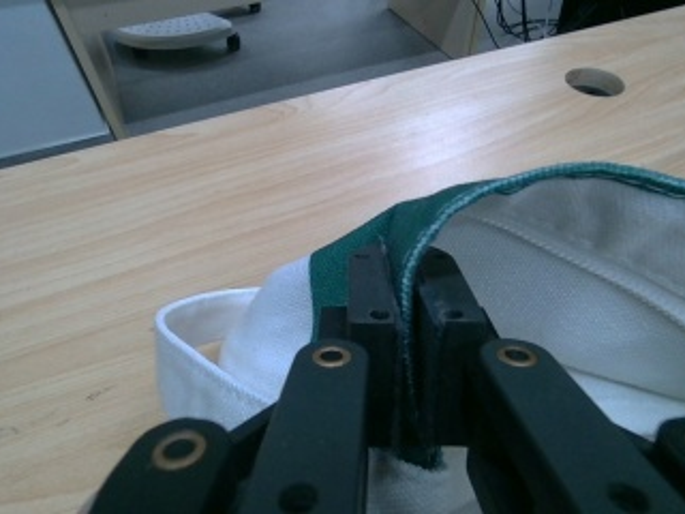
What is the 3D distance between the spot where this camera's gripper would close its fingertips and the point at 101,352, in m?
0.18

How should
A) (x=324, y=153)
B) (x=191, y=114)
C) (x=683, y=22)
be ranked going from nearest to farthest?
1. (x=324, y=153)
2. (x=683, y=22)
3. (x=191, y=114)

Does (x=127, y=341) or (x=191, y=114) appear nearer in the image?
(x=127, y=341)

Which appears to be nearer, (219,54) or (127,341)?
(127,341)

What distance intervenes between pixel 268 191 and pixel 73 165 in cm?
14.7

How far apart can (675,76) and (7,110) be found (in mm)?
1363

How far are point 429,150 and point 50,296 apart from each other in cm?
25.9

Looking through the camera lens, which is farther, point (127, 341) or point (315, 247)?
point (315, 247)

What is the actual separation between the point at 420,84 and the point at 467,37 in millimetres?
1359

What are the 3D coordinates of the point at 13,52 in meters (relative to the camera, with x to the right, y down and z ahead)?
(-0.760, -0.473, 1.070)

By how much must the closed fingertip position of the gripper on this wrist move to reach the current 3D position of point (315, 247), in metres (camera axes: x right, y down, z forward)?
(-0.028, -0.012, 0.164)

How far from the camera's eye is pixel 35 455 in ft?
0.66

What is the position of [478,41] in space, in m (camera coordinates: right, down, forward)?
(0.473, -0.749, 1.596)

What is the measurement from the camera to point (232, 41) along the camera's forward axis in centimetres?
169.8

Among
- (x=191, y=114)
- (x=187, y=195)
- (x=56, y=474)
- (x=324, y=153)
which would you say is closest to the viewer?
(x=56, y=474)

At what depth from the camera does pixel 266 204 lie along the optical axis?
0.30 meters

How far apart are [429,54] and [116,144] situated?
1569mm

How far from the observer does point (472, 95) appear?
15.20 inches

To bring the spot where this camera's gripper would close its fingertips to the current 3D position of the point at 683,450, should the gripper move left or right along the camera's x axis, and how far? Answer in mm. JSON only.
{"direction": "right", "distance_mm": 28}

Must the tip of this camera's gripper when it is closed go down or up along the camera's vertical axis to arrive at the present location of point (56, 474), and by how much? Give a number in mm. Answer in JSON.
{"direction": "down", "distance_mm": 85}

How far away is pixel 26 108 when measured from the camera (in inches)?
45.70

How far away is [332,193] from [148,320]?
138 mm

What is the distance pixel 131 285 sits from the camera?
26.0cm

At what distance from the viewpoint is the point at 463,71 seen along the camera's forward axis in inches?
16.28

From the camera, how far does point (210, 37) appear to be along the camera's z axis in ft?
5.33

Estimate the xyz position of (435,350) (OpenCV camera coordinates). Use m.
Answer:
(0.016, 0.016, 0.079)

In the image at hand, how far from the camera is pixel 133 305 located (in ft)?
0.82
